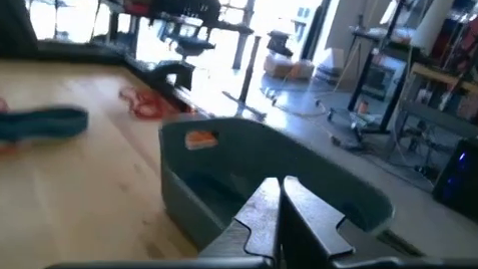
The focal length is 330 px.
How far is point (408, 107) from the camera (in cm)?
280.1
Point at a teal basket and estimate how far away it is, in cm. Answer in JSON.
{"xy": [213, 175], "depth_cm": 27.2}
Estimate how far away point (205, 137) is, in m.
0.272
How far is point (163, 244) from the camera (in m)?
0.207
